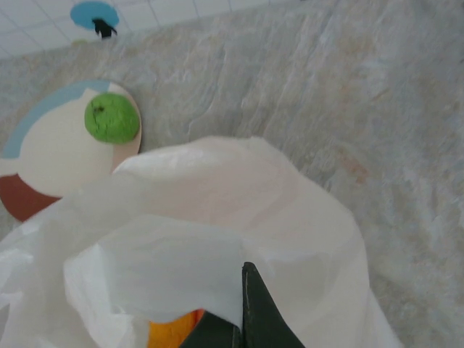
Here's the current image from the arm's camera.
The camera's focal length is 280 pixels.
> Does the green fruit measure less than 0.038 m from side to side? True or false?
False
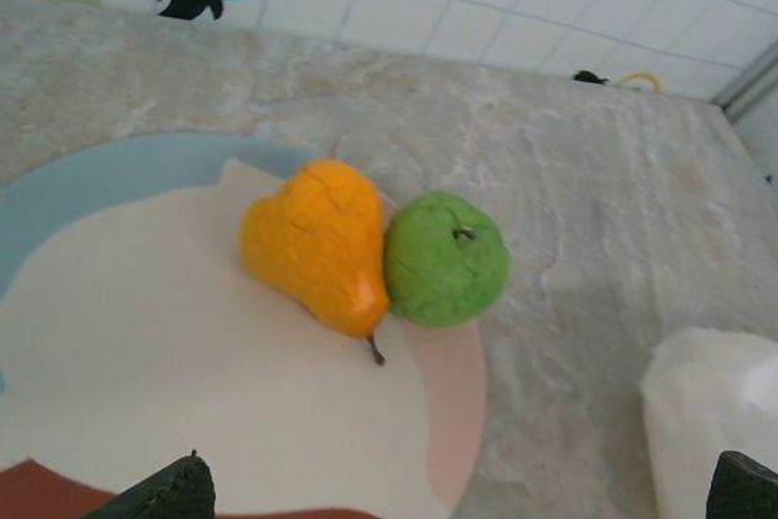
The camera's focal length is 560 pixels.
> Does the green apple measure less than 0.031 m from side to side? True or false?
False
